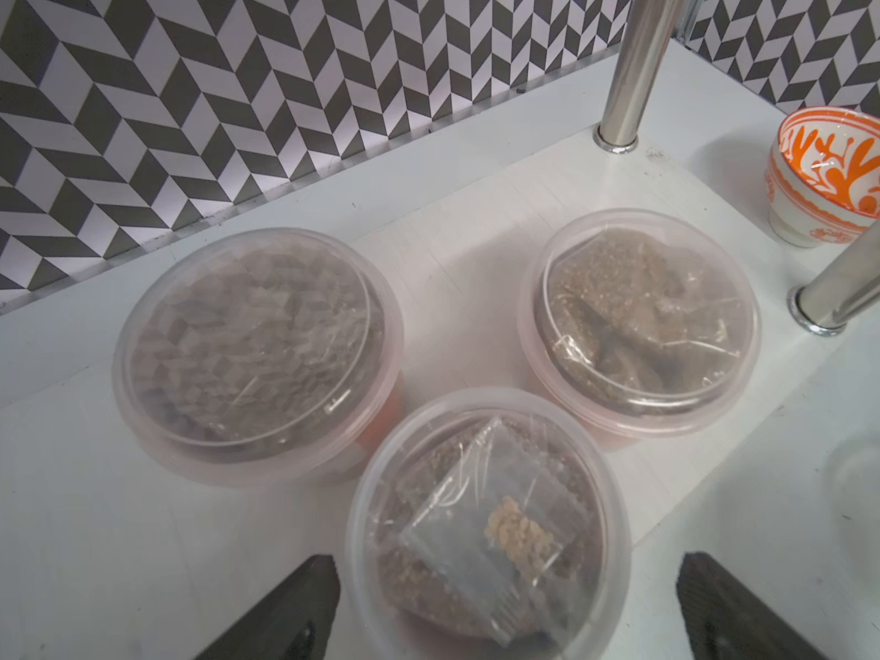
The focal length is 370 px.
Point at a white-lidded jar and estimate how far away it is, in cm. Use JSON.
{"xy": [258, 383], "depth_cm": 10.6}
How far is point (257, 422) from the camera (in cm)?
10.0
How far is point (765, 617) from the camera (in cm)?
6.7
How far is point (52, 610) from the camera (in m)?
0.129
